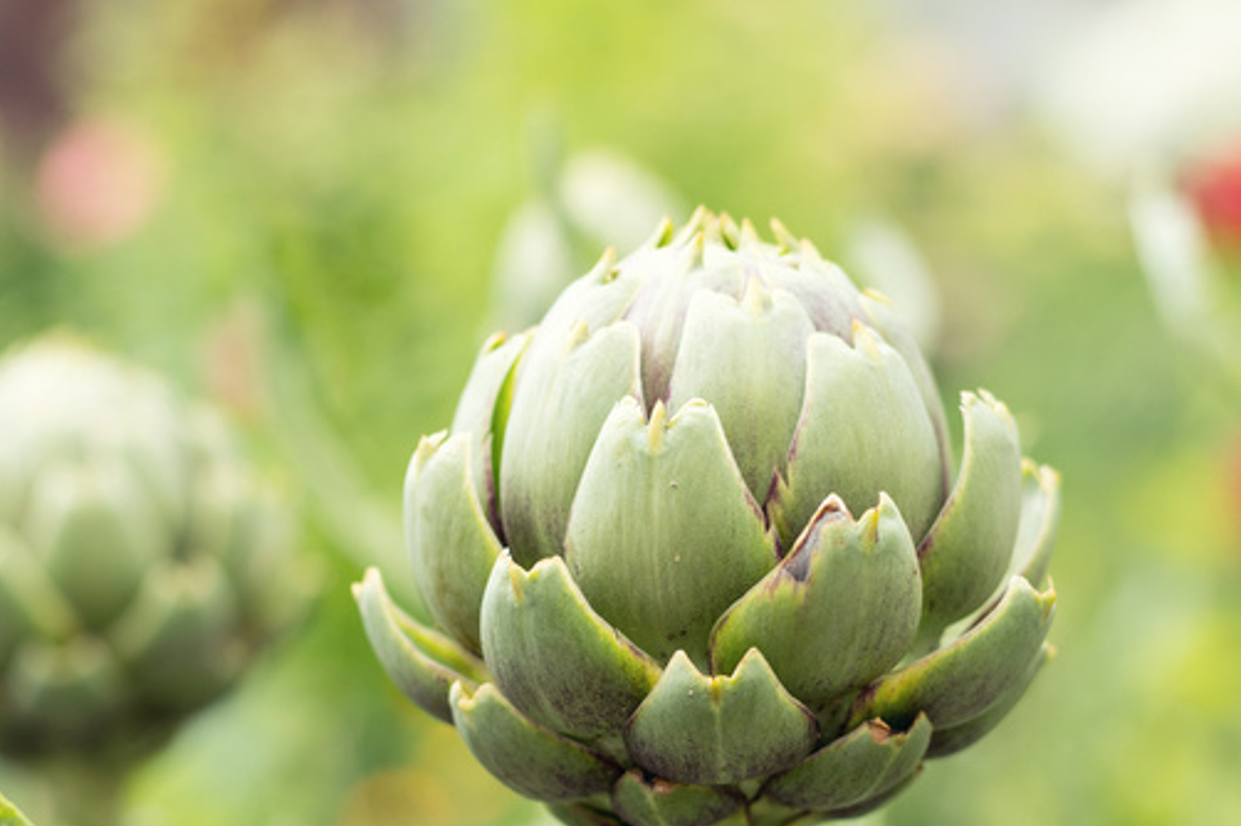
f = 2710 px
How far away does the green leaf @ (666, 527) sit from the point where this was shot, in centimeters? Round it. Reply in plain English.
36 cm, roughly.
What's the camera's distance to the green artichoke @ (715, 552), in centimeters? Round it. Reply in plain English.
36 cm, roughly.
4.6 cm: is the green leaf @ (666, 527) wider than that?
no
